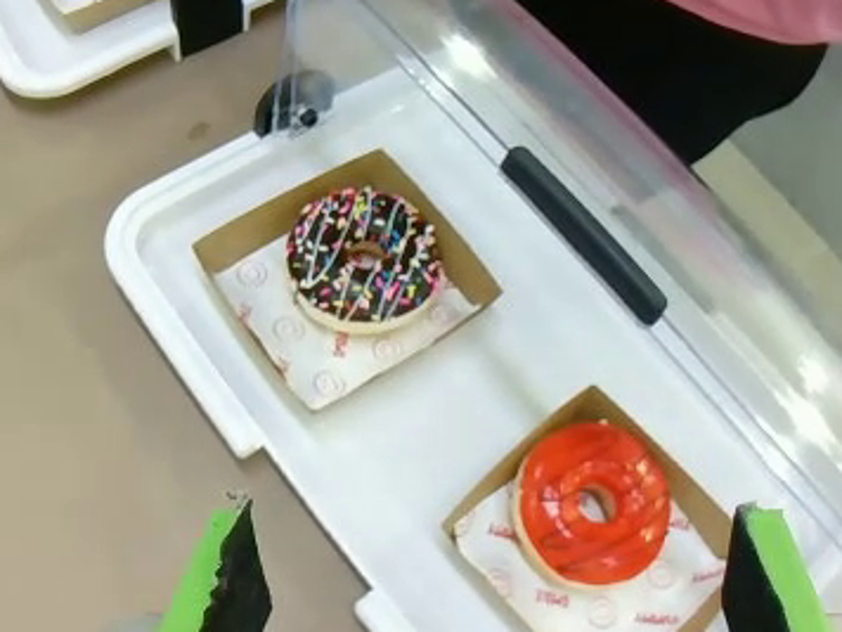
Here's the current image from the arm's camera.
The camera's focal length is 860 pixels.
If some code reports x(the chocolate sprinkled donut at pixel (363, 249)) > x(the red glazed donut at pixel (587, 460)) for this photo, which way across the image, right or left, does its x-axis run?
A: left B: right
A
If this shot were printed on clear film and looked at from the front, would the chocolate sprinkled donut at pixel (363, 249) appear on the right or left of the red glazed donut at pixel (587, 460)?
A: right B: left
B
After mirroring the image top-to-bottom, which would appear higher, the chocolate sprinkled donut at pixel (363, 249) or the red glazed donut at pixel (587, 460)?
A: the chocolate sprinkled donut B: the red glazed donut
B
